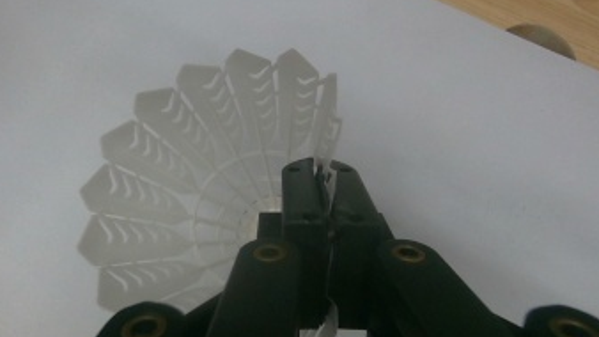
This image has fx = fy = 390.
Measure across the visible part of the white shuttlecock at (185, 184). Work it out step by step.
True span ≈ 14.8 cm
Endpoints: (99, 285), (298, 53)
Span in the image = √((298 - 99)² + (285 - 53)²) = 306 px
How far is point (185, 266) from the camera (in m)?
0.155
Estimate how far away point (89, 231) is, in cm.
16.9
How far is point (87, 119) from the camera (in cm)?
19.3
